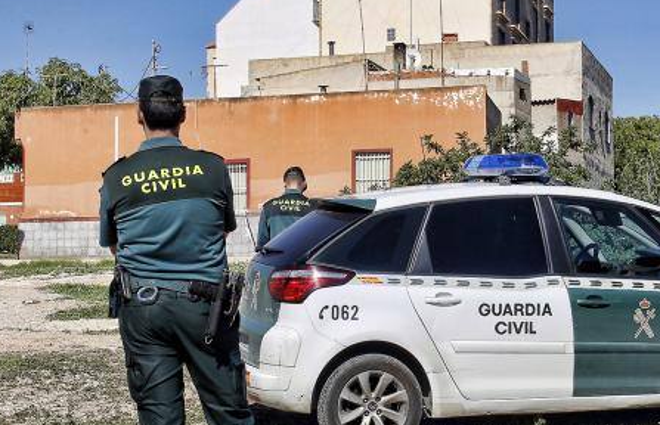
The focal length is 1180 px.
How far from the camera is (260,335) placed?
7166mm

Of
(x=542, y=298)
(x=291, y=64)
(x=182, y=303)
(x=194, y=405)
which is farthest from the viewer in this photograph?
(x=291, y=64)

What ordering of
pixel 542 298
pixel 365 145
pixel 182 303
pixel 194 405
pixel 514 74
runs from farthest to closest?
pixel 514 74
pixel 365 145
pixel 194 405
pixel 542 298
pixel 182 303

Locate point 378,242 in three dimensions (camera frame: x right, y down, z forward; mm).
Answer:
(302, 187, 7285)

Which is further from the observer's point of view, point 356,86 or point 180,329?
point 356,86

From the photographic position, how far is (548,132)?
22526 mm

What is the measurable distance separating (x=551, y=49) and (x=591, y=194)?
38724 mm

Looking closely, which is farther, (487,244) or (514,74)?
(514,74)

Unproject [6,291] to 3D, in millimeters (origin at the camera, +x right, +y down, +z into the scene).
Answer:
(-5333, 1306, 19744)

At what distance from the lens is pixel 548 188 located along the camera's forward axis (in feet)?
25.3

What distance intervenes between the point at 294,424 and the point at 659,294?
8.47 ft

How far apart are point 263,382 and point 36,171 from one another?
2792cm

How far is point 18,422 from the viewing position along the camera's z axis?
8.34 meters

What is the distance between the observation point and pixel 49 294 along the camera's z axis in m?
19.3

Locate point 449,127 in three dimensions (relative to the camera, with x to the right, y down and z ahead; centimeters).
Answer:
(309, -219, 3032)

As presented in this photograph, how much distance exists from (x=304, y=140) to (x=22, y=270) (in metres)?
9.19

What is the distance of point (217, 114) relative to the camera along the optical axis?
106 feet

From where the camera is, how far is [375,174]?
102ft

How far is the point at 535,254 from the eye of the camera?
24.6 feet

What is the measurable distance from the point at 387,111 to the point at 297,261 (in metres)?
23.9

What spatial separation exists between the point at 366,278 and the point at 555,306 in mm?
1248

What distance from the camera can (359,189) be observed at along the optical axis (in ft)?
101
